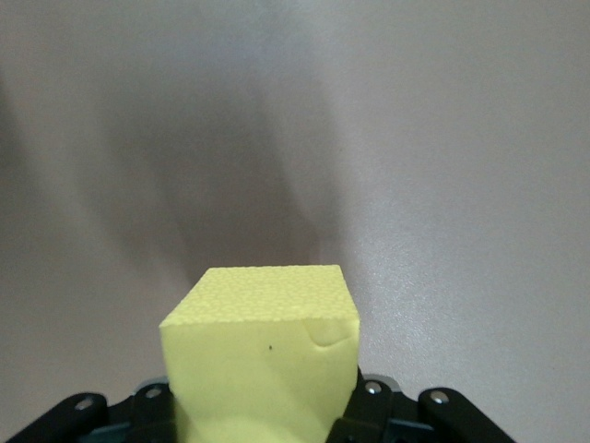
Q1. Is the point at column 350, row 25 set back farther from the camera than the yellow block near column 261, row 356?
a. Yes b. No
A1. a

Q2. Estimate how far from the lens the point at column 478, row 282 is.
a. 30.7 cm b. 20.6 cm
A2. b

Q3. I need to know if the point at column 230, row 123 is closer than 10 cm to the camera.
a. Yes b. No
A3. b

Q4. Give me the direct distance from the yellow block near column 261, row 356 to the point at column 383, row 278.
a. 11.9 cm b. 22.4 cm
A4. a

